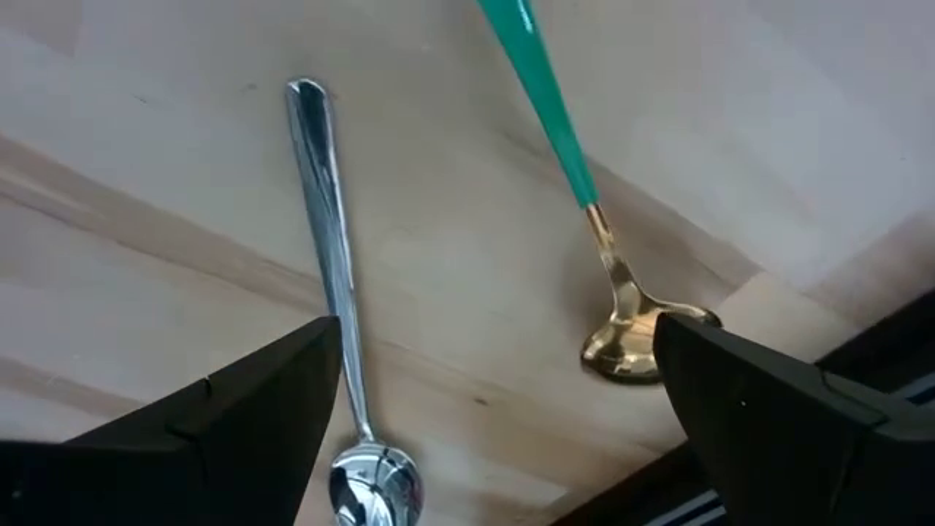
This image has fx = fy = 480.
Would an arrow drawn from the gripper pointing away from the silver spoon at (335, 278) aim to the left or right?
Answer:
Right
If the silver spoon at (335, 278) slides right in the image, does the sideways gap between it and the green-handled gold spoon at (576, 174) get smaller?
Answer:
Yes
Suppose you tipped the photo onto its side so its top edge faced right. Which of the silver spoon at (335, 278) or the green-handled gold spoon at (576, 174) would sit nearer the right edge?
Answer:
The green-handled gold spoon
